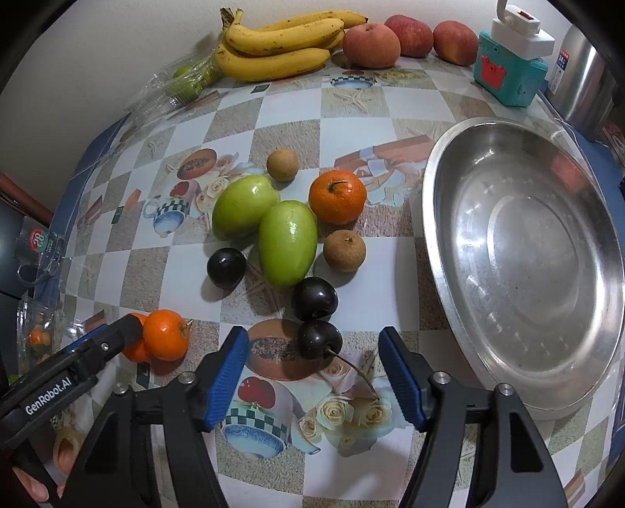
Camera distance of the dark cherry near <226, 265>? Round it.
0.15 metres
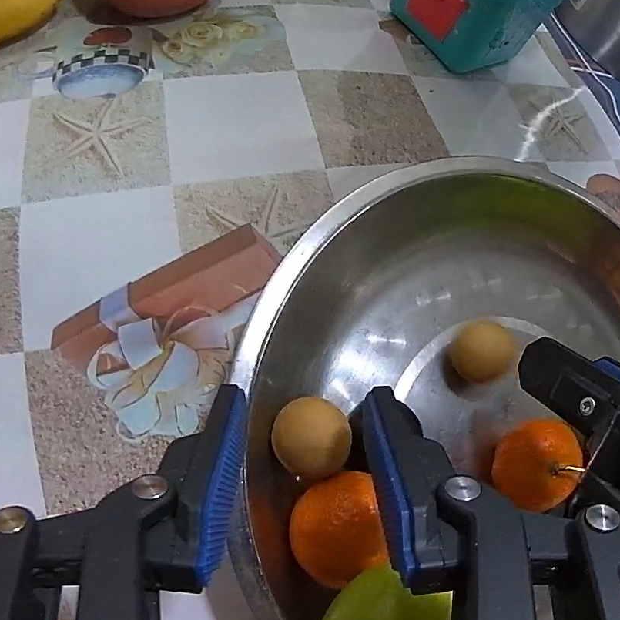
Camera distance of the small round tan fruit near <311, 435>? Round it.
0.14 metres
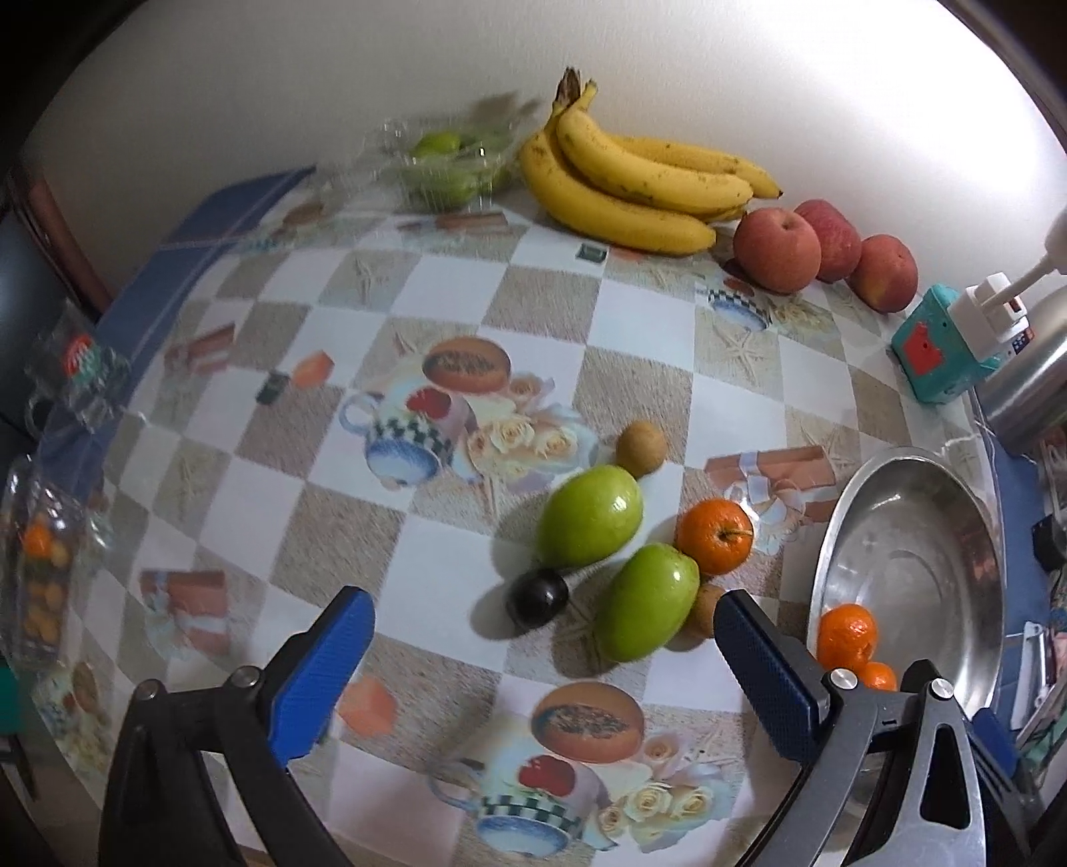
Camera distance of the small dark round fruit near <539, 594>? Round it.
0.16 metres
